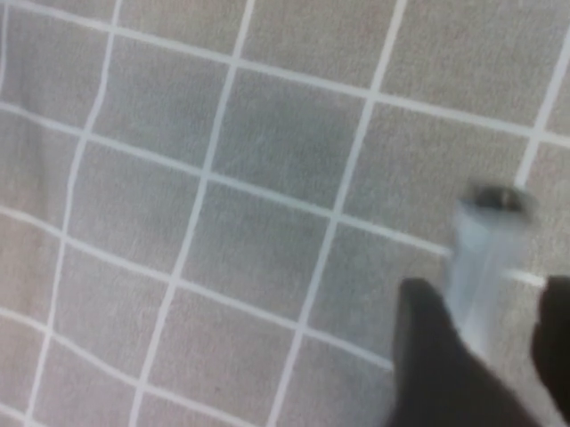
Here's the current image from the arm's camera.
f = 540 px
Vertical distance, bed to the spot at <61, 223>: 0.0 centimetres
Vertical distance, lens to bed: 17.1 centimetres
